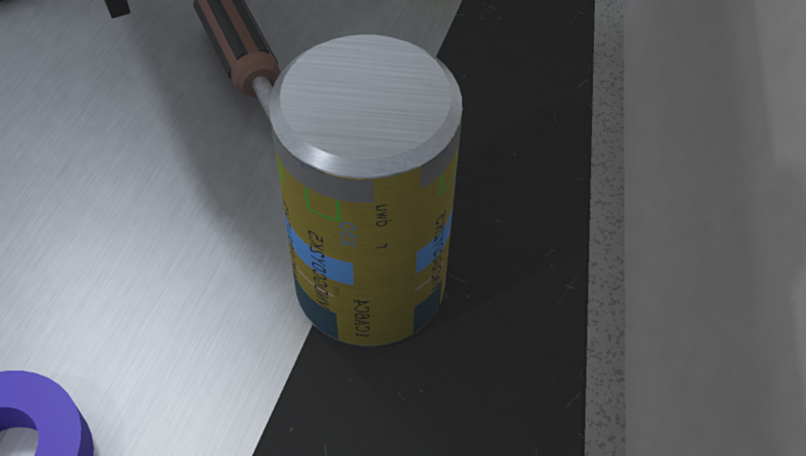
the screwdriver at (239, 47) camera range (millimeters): 463
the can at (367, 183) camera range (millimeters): 300
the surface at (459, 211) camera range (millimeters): 438
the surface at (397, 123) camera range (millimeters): 305
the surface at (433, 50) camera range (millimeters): 500
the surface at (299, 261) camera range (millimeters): 362
